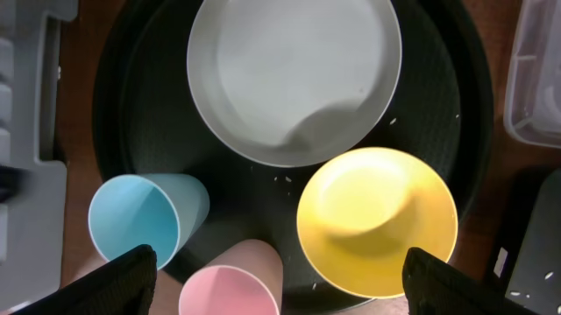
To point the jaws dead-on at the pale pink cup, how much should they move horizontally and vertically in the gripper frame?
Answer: left 4.3 cm / down 15.8 cm
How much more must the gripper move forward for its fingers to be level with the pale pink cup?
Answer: 12.4 cm
